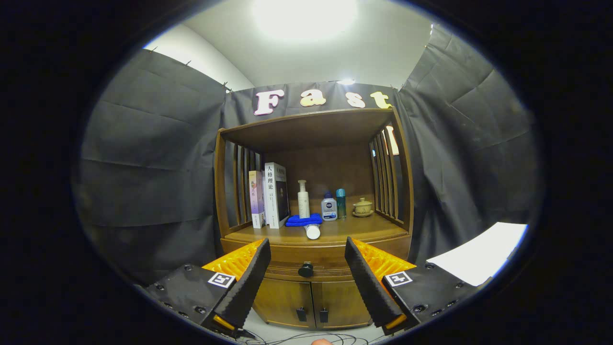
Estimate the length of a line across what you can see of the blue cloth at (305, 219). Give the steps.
Actual span: about 13.2 cm
Edges: (286, 221), (321, 218)
Span in the image = sqrt((321 - 286)^2 + (221 - 218)^2) = 35 px
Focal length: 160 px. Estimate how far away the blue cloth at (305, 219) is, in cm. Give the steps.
Distance = focal length * actual span / span in the image = 160 * 13.2 / 35 = 60.3 cm
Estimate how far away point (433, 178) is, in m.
0.861
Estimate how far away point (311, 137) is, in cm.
58.9
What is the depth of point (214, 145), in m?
1.014
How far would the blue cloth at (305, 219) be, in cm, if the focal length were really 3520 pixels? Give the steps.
Distance = focal length * actual span / span in the image = 3520 * 13.2 / 35 = 1327.5 cm
